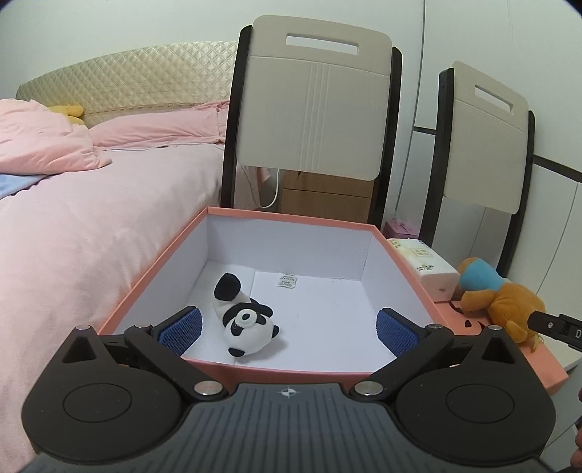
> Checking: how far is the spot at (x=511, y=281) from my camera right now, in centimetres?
58.8 centimetres.
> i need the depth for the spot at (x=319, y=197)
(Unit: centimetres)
101.4 centimetres.
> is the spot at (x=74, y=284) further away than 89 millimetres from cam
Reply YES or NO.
YES.
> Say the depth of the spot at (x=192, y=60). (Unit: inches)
40.6 inches.
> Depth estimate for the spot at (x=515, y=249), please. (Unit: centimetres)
58.4 centimetres.
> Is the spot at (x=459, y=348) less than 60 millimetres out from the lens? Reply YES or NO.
NO.
